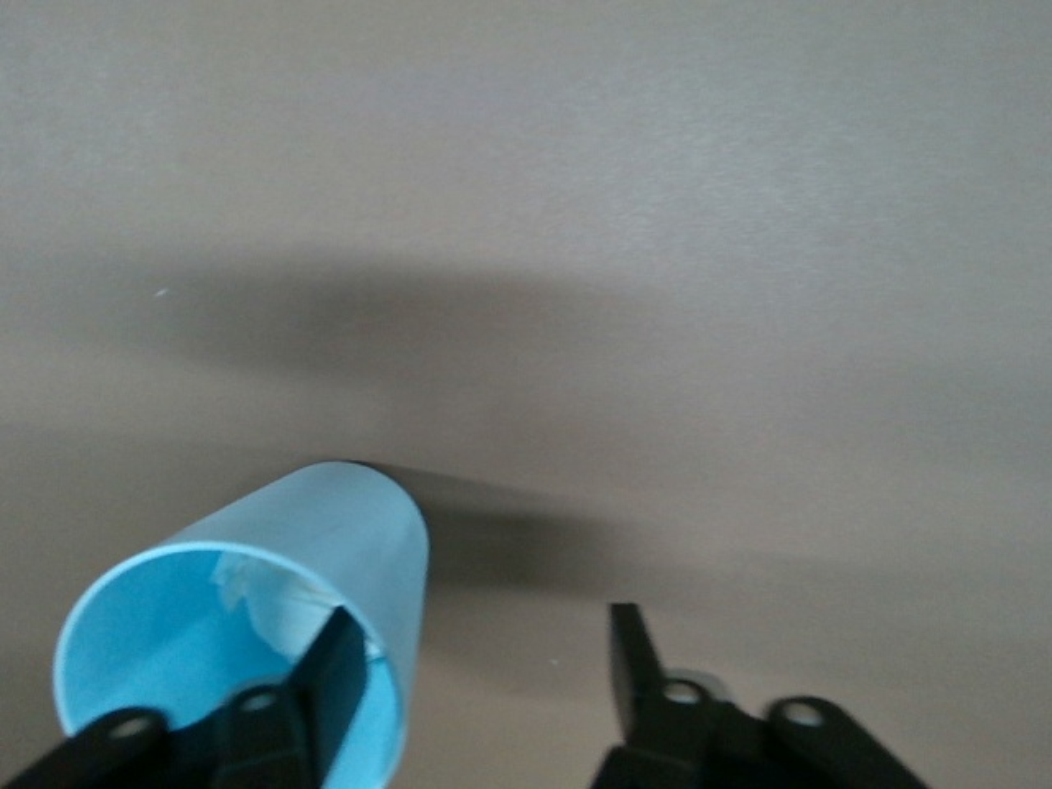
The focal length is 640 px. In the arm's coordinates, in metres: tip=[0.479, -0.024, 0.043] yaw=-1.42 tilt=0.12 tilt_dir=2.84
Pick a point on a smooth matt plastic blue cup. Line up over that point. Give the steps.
Smooth matt plastic blue cup: pixel (214, 612)
Spot straight below the gripper: (504, 538)
Offset right in the picture: about -0.088 m
Offset up in the picture: about -0.012 m
Picture right, in the arm's axes = (cos(yaw), sin(yaw)) = (cos(-1.42), sin(-1.42)) = (0.150, -0.989)
Picture up, in the arm's axes = (-sin(yaw), cos(yaw)) = (0.989, 0.150)
Move = offset right * picture right + offset up * picture up = -0.088 * (0.150, -0.989) + (-0.012) * (0.989, 0.150) = (-0.025, 0.085) m
Target = tip + move = (0.479, -0.024) + (-0.025, 0.085) = (0.454, 0.061) m
Distance to move = sqrt((-0.025)^2 + 0.085^2) = 0.089 m
Already lined up (within 0.02 m)? 0.089 >= 0.02, so no
